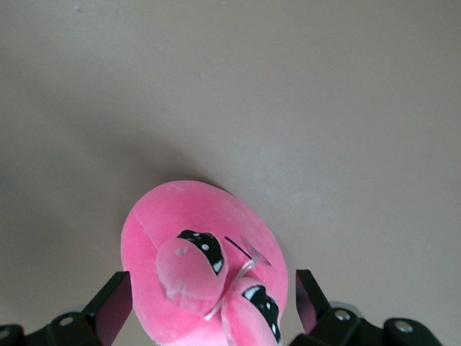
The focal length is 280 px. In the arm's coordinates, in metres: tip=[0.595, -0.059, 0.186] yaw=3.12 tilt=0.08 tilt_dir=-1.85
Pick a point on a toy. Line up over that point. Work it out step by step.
Toy: at (209, 253)
Going straight down, the gripper lands at: (214, 265)
Gap right in the image ≈ -0.004 m
Gap up in the image ≈ 0.007 m
Image right, in the arm's axes = (cos(yaw), sin(yaw)) = (cos(3.12), sin(3.12)) = (-1.000, 0.022)
Image up, in the arm's axes = (-sin(yaw), cos(yaw)) = (-0.022, -1.000)
Move = gap right · image right + gap up · image up = -0.004 · (-1.000, 0.022) + 0.007 · (-0.022, -1.000) = (0.004, -0.007) m
Target = tip + move = (0.595, -0.059) + (0.004, -0.007) = (0.599, -0.066) m
Distance to move = √(0.004² + (-0.007)²) = 0.008 m
Lined up before moving (within 0.02 m)? 0.008 < 0.02, so yes
